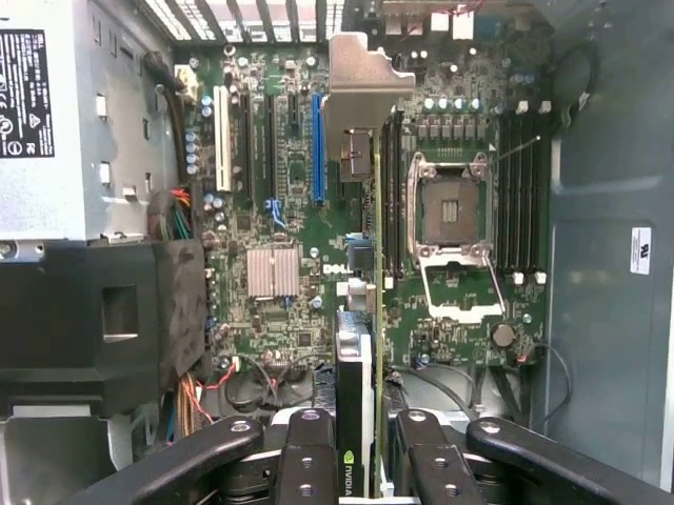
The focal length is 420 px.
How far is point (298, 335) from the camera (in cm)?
37.5
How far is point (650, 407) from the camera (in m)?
0.25
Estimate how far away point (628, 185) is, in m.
0.28
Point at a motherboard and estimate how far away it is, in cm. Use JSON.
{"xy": [284, 215], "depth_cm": 36.6}
